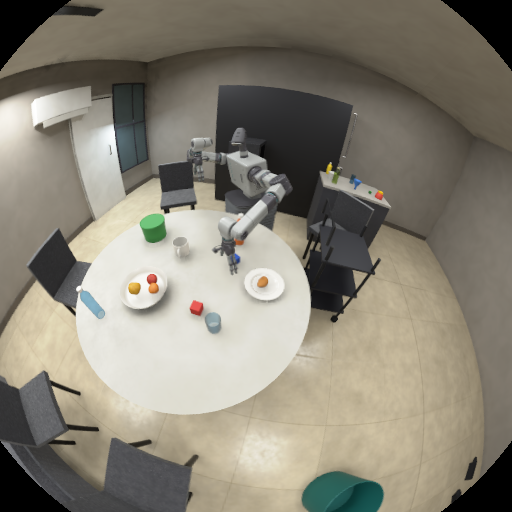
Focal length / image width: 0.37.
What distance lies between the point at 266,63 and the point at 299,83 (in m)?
0.66

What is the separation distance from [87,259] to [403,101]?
216.13 inches

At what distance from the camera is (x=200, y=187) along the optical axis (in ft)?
11.68

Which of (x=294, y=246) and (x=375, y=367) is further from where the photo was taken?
(x=294, y=246)

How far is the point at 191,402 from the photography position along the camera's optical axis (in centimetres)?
55.8

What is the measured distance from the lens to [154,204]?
296.5cm

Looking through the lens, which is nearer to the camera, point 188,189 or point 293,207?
point 188,189

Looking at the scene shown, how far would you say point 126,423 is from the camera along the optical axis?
2.613 feet

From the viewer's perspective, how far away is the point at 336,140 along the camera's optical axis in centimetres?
211.3

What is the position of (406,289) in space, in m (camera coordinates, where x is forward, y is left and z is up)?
(2.115, -2.170, -0.483)

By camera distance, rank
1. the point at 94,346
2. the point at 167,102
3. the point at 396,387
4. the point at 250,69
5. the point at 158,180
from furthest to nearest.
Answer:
the point at 158,180, the point at 167,102, the point at 250,69, the point at 396,387, the point at 94,346

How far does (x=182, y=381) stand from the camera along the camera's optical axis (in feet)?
2.02

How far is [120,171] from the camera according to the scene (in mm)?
2747

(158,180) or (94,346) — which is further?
(158,180)

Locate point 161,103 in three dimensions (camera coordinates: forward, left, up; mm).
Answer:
(2645, 1918, 3095)

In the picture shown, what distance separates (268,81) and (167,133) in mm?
2272

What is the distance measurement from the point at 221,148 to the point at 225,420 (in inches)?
127.71

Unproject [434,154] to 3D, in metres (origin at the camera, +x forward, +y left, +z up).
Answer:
(2.092, -3.394, 1.930)

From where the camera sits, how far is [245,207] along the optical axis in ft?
4.90

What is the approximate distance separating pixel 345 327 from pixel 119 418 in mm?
2206

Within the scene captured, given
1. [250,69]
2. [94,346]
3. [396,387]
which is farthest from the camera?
[250,69]

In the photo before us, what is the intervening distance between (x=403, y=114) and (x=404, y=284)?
2.88 meters

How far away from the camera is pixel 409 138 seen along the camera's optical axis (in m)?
2.14
